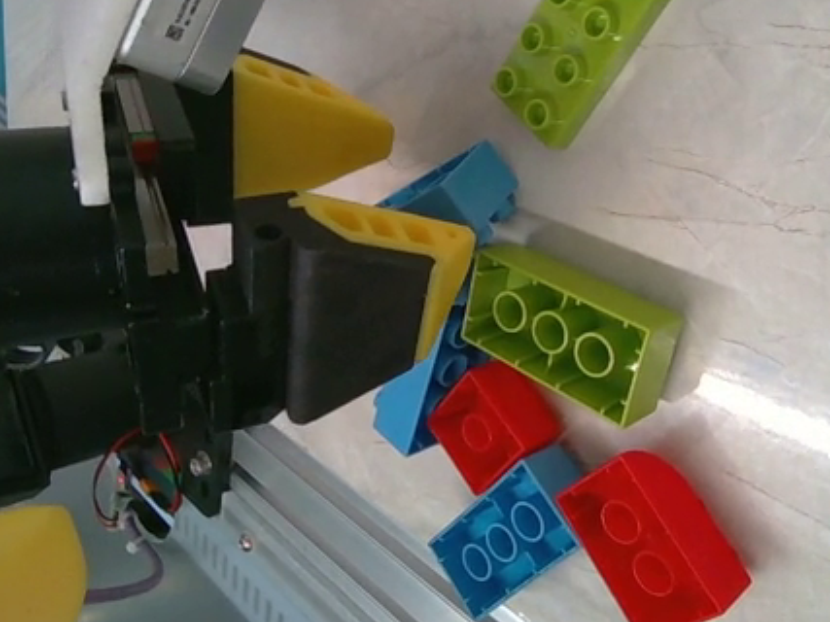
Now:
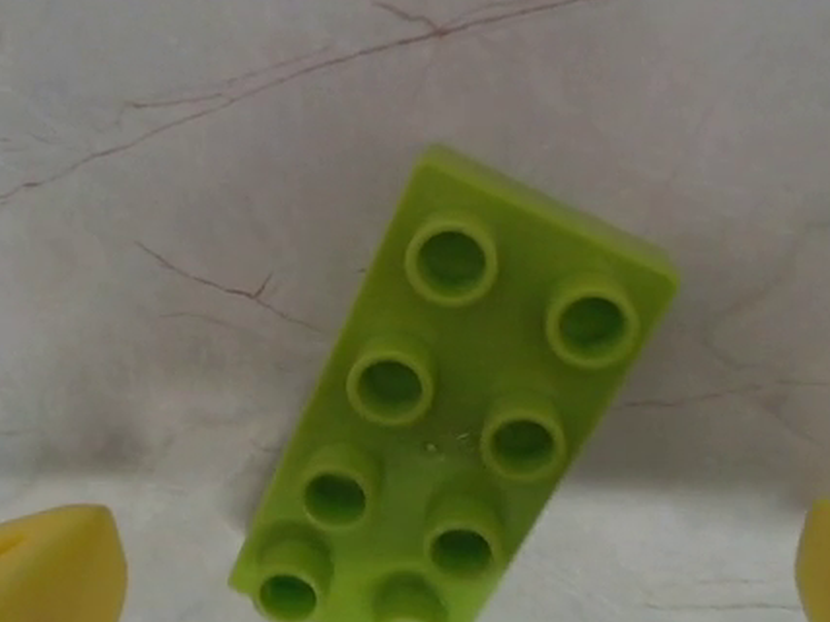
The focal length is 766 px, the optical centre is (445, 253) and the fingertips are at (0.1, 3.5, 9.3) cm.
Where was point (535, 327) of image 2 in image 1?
out of view
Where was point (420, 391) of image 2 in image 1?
out of view
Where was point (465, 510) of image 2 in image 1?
[570, 49]
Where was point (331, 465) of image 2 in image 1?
[531, 18]
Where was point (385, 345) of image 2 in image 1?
out of view
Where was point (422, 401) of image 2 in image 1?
out of view
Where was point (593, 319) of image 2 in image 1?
out of view
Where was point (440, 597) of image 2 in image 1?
[553, 92]
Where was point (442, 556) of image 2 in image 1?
[557, 71]
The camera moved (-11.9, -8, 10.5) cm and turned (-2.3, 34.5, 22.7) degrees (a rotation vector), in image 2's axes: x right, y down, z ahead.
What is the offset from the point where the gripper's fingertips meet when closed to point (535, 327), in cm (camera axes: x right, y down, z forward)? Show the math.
Same point in image 1: out of view, so can't triangulate
Depth ≈ 8.4 cm
Right of the camera = (x - centre x) × depth / focal length = (535 - 445) × 8.4 / 766 = 1.0 cm
Down from the camera = (y - centre y) × depth / focal length = (327 - 253) × 8.4 / 766 = 0.8 cm
Offset = (right, down, depth) - fingertips = (1.0, 0.8, 8.4) - (0.1, 3.5, 9.3) = (0.9, -2.7, -0.9) cm
Between the fingers? no
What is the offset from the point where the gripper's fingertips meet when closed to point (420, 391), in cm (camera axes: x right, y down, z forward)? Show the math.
Same point in image 1: out of view, so can't triangulate
Depth ≈ 8.6 cm
Right of the camera = (x - centre x) × depth / focal length = (420 - 445) × 8.6 / 766 = -0.3 cm
Down from the camera = (y - centre y) × depth / focal length = (391 - 253) × 8.6 / 766 = 1.5 cm
Offset = (right, down, depth) - fingertips = (-0.3, 1.5, 8.6) - (0.1, 3.5, 9.3) = (-0.4, -2.0, -0.7) cm
Between the fingers? no
